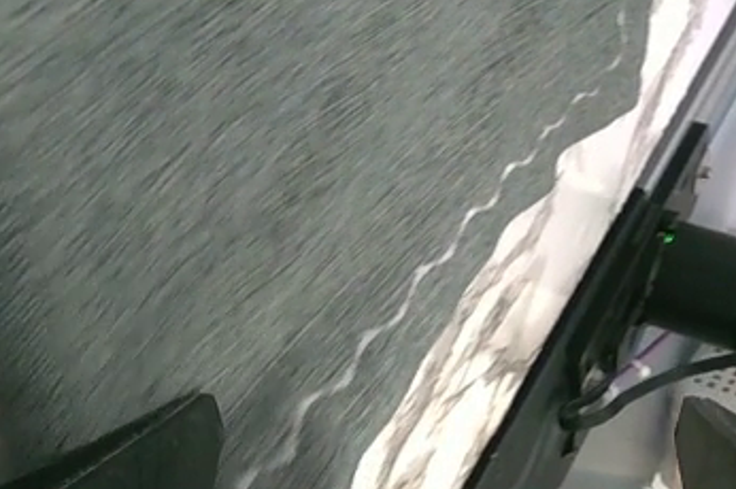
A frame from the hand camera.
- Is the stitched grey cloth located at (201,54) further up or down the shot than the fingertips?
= up
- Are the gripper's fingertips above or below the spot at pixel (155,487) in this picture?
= above
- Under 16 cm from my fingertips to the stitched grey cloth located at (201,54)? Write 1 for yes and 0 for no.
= 1
